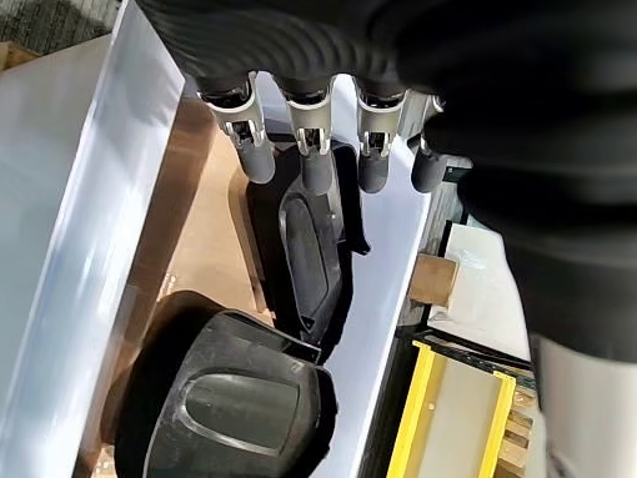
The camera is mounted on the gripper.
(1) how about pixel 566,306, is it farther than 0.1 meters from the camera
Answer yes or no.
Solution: no
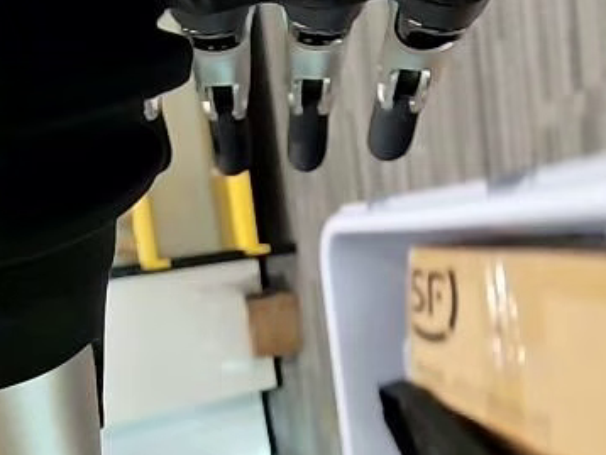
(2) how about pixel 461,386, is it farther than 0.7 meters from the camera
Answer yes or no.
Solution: no
